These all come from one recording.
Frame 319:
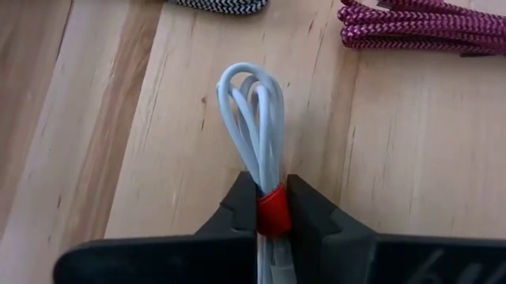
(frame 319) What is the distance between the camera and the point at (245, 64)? About 99 millimetres
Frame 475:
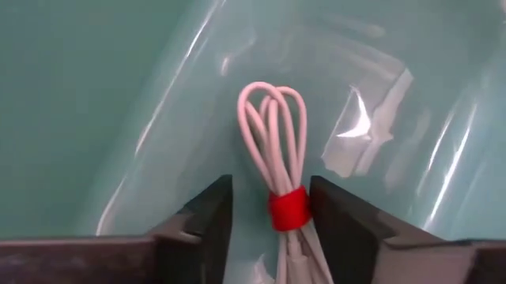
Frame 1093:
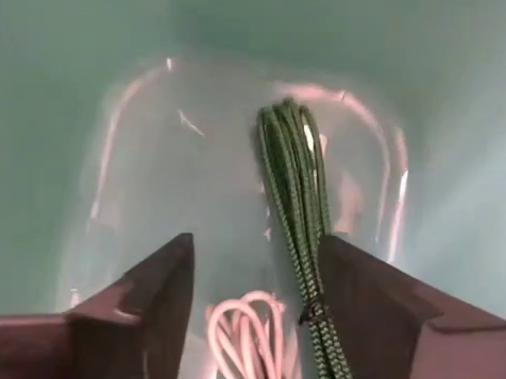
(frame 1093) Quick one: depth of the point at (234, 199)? About 158 millimetres
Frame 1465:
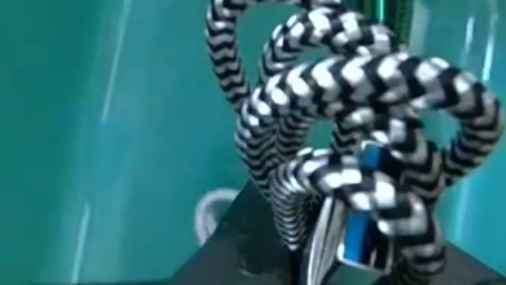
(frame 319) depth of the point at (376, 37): About 106 millimetres
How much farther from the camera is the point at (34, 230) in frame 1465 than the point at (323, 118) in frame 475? 70 millimetres
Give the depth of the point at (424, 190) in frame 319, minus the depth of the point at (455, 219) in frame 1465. -80 millimetres
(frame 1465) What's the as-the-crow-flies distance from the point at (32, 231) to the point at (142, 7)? About 95 millimetres
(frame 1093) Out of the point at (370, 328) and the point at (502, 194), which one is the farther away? The point at (502, 194)
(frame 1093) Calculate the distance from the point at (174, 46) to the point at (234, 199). About 77 millimetres
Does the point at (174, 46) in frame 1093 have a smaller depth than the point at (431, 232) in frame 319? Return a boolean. False
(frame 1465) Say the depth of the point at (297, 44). About 74 millimetres
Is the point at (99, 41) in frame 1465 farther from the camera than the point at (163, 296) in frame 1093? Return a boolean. True
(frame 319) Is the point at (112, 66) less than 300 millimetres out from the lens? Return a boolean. True
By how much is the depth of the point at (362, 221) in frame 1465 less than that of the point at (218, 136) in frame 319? 48 millimetres
